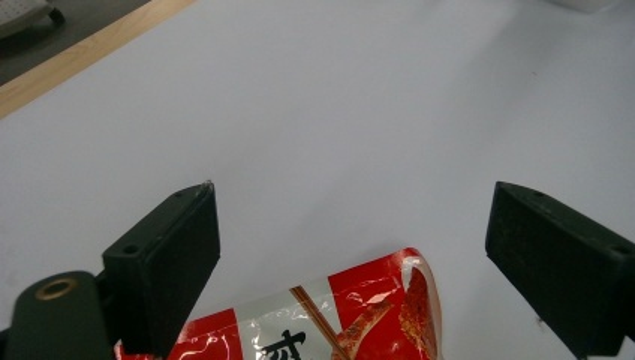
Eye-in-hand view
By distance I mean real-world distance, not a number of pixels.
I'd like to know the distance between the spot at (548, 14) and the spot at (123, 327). Roughly 0.419 m.
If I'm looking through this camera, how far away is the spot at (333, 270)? Roughly 0.206 m.
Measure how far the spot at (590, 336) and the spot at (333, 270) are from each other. Roughly 0.149 m.
